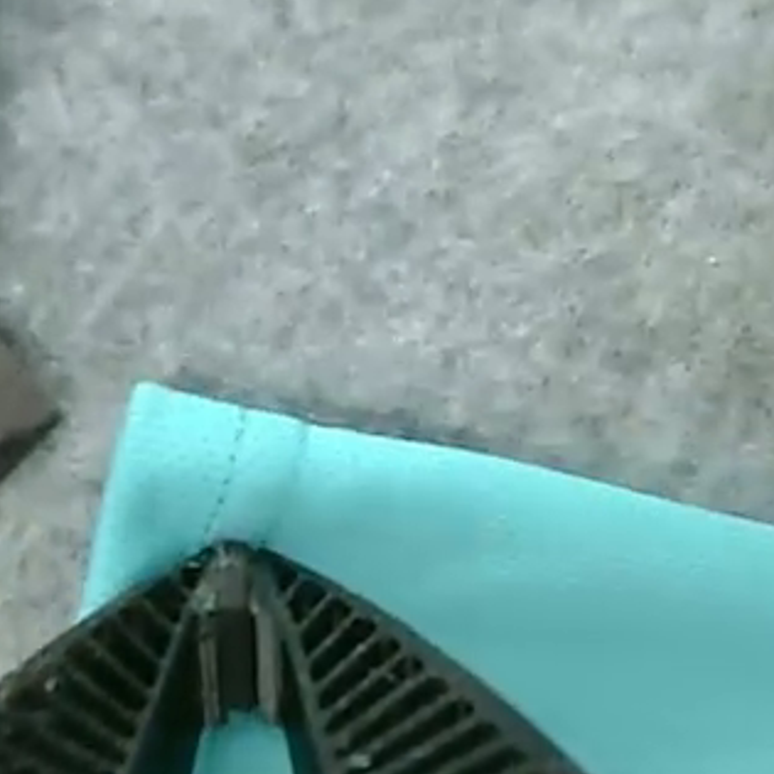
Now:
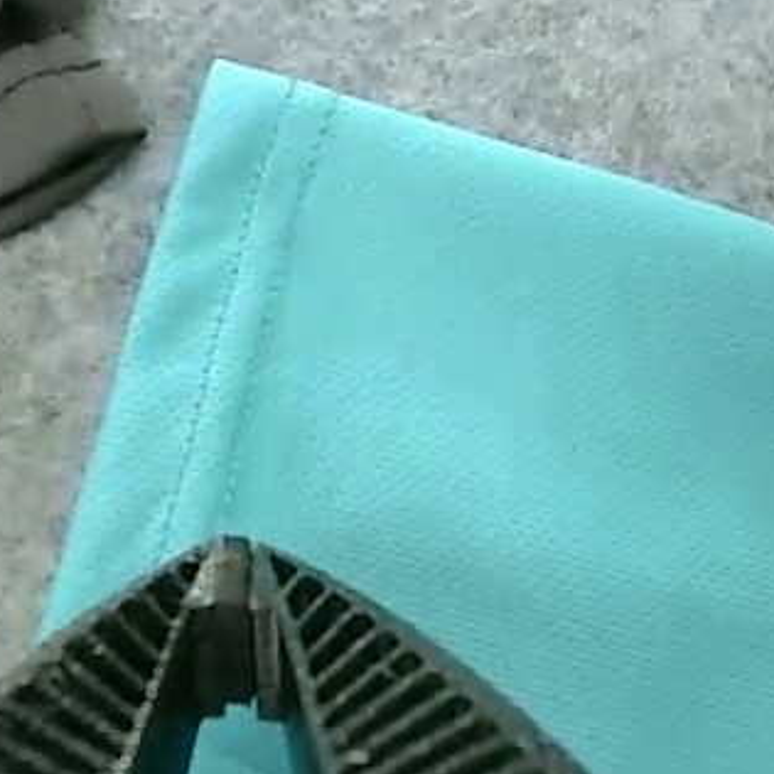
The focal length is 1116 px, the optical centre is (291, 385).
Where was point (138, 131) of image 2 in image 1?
[46, 422]
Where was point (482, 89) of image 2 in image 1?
[519, 310]
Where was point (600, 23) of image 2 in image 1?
[696, 197]
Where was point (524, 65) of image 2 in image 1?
[580, 269]
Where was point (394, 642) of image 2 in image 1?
on the gripper
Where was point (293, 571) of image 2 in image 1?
on the gripper
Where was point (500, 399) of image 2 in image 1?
hidden
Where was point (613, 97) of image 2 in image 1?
[703, 310]
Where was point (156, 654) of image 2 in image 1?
on the gripper
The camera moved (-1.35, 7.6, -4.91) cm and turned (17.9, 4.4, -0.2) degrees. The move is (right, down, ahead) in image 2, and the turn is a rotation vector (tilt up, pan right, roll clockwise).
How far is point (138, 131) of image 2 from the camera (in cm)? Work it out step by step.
Match in image 1: (46, 422)
Lens distortion: small
With the camera's turn undone = (46, 422) rotated by (-17.9, -4.4, 0.2) degrees = (-66, 791)
Parallax in y = 791 - 131 = 660 px
Pixels from centre = 791 - 385 = 406 px
Depth = (focal length × move down - pixels from centre × move ahead) / parallax = (1116 × 7.6 - 406 × (-4.91)) / 660 = (8481.6 - (-1993.46)) / 660 = 10475.06 / 660 = 15.9 cm
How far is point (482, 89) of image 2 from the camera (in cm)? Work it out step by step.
Match in image 1: (519, 310)
Lens distortion: small
With the camera's turn undone = (519, 310) rotated by (-17.9, -4.4, 0.2) degrees = (435, 664)
Parallax in y = 664 - 89 = 575 px
Pixels from centre = 664 - 385 = 279 px
Depth = (focal length × move down - pixels from centre × move ahead) / parallax = (1116 × 7.6 - 279 × (-4.91)) / 575 = (8481.6 - (-1369.89)) / 575 = 9851.49 / 575 = 17.1 cm
